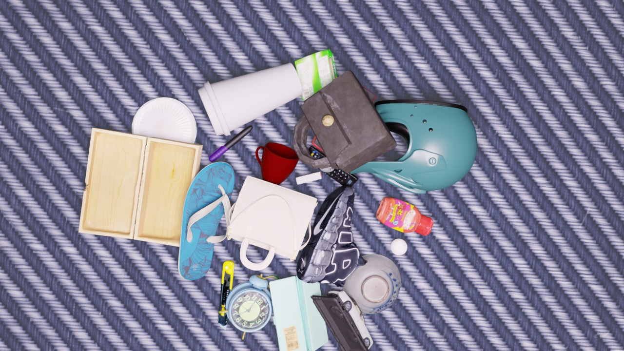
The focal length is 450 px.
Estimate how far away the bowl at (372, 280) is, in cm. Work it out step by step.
Edge pixels: (392, 261), (359, 308)
True span across the view ≈ 14.1 cm
Apparent span = √((392 − 359)² + (308 − 261)²) = 57 px
Distance = focal length × true span ÷ apparent span = 450 × 14.1 ÷ 57 = 111.3 cm
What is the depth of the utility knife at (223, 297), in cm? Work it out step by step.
Edge pixels: (228, 260), (223, 327)
True span across the view ≈ 16.7 cm
Apparent span = √((228 − 223)² + (327 − 260)²) = 67 px
Distance = focal length × true span ÷ apparent span = 450 × 16.7 ÷ 67 = 112.2 cm
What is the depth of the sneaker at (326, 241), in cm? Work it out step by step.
Edge pixels: (350, 186), (308, 283)
True span across the view ≈ 25.1 cm
Apparent span = √((350 − 308)² + (283 − 186)²) = 106 px
Distance = focal length × true span ÷ apparent span = 450 × 25.1 ÷ 106 = 106.6 cm
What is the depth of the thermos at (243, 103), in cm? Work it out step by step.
Edge pixels: (206, 112), (298, 74)
True span across the view ≈ 23.2 cm
Apparent span = √((298 − 206)² + (112 − 74)²) = 100 px
Distance = focal length × true span ÷ apparent span = 450 × 23.2 ÷ 100 = 104.4 cm
